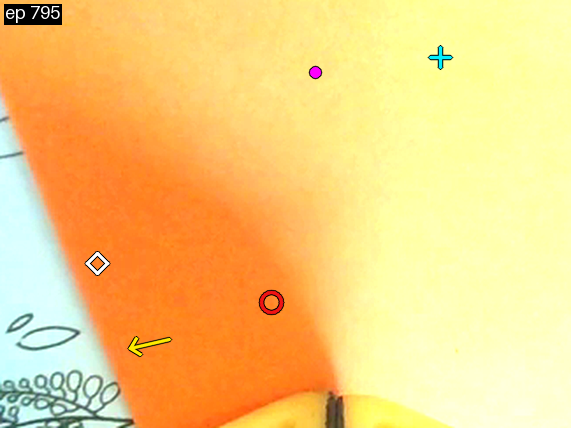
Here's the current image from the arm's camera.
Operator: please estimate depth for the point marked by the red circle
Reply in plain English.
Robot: The camera sees the point marked by the red circle at a depth of 8.7 centimetres.
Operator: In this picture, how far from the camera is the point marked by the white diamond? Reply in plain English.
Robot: The point marked by the white diamond sits 7.7 centimetres from the camera.
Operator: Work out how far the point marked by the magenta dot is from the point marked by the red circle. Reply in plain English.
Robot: Taking depth into account, the point marked by the magenta dot and the point marked by the red circle are 2.9 centimetres apart.
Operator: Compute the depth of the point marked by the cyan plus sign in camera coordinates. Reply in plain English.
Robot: By my estimate, the point marked by the cyan plus sign is 8.8 centimetres from the camera.
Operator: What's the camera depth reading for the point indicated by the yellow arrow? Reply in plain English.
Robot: The distance from the camera to the point indicated by the yellow arrow is 8.1 centimetres.
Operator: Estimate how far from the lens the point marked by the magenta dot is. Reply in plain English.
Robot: The distance between the lens and the point marked by the magenta dot is 8.1 centimetres.
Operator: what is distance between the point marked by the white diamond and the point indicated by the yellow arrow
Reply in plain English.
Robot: The estimated distance from the point indicated by the yellow arrow to the point marked by the white diamond is 1.1 centimetres.
